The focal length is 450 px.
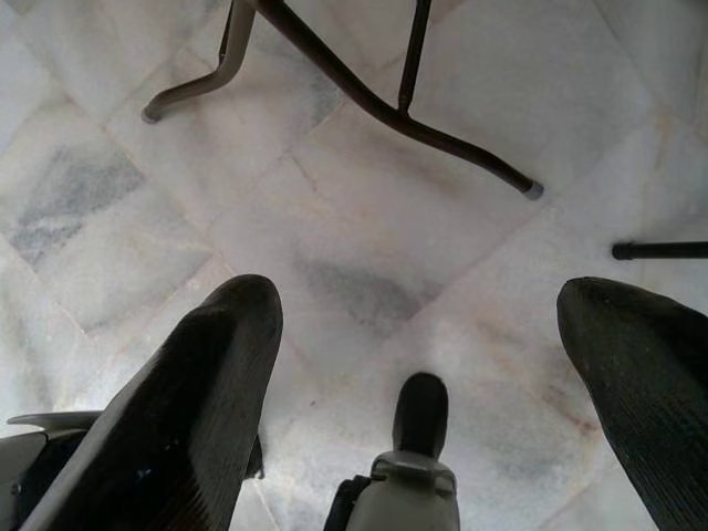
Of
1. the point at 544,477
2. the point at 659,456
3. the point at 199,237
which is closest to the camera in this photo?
the point at 659,456

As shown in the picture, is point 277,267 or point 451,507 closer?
point 451,507

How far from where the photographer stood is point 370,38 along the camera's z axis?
2.356 ft

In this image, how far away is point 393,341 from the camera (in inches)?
25.80

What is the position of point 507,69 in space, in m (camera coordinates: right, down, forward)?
(0.239, -0.301, 0.685)

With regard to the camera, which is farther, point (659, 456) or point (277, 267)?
point (277, 267)

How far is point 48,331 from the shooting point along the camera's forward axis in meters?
0.737

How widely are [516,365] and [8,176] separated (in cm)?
91.4

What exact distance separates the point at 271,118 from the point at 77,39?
1.406 ft

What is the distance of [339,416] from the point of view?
654mm

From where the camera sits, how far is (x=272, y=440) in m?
0.660

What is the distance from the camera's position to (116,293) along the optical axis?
0.727 m

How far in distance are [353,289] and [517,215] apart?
26.6cm

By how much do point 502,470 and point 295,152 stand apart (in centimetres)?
56.3

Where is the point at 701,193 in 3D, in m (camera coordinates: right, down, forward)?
(0.496, -0.100, 0.629)

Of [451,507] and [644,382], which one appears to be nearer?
[644,382]

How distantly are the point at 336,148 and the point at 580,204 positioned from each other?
0.374m

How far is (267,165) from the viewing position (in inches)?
28.23

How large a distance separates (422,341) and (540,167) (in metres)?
0.313

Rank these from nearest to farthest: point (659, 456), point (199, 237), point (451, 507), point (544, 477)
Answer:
point (659, 456) < point (451, 507) < point (544, 477) < point (199, 237)

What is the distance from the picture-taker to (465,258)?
65.6 centimetres

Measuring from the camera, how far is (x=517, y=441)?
0.619 meters

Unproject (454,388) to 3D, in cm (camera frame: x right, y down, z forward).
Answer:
(14.4, 18.0, 63.7)
